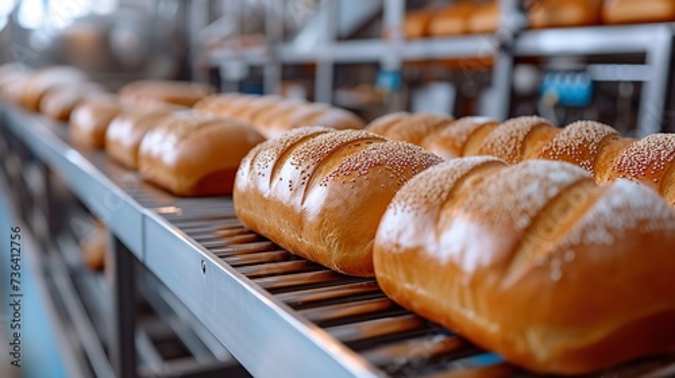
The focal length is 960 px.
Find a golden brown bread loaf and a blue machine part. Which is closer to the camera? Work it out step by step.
Golden brown bread loaf: at (326, 192), depth ≈ 92.8 cm
Blue machine part: at (567, 88), depth ≈ 198.8 cm
Depths: 92.8 < 198.8
Closer: golden brown bread loaf
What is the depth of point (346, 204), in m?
0.91
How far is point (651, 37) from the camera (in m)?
1.66
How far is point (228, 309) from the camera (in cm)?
89.8
